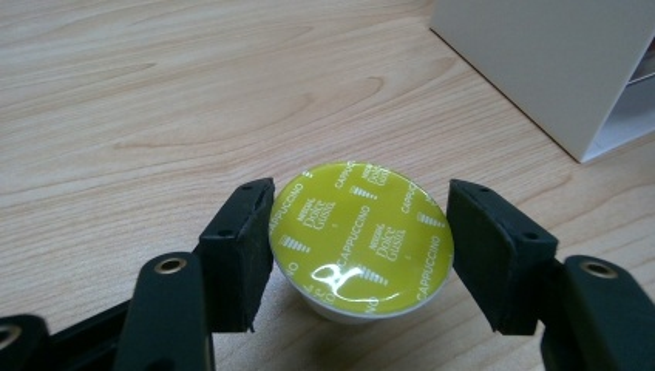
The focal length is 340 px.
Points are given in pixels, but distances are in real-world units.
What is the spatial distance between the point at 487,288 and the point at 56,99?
21.5cm

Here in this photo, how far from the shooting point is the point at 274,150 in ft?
0.518

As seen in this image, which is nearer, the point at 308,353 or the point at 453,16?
the point at 308,353

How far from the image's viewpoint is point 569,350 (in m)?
0.060

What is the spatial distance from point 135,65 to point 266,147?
3.99 inches

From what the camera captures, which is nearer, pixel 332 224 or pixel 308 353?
pixel 332 224

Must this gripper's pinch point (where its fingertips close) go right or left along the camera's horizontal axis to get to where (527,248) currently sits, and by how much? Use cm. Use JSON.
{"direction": "right", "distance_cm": 3.0}

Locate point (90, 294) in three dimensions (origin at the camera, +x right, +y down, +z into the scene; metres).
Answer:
(-0.085, 0.039, 0.119)

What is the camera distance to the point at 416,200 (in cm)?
9.4

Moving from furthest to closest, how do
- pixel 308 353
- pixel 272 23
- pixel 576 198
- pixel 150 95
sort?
pixel 272 23, pixel 150 95, pixel 576 198, pixel 308 353

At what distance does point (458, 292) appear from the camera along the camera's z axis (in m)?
0.122

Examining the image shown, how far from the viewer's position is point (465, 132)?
16.8 cm

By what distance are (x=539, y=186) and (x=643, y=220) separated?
42 millimetres

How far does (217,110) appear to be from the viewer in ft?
0.565

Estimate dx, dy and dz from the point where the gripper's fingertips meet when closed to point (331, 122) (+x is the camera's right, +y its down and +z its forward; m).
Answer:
(-0.008, -0.039, 0.056)

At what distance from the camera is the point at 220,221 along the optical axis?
0.074 metres

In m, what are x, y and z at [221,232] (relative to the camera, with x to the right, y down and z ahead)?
(-0.022, 0.010, 0.070)

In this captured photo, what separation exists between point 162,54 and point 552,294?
0.713 ft

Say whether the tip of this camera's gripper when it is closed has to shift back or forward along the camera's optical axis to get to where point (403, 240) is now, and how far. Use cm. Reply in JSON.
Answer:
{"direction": "back", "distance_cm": 2.8}

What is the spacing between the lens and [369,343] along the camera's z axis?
0.112 meters

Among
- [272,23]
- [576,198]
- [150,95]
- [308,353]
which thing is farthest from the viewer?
[272,23]

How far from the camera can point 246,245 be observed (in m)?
0.072

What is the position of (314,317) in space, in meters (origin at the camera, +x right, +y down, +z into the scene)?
(-0.005, 0.046, 0.116)

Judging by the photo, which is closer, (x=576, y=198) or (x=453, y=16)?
(x=576, y=198)

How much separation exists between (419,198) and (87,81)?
19.0 cm

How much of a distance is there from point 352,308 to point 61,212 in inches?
5.20

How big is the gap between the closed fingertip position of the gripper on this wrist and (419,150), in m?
0.063
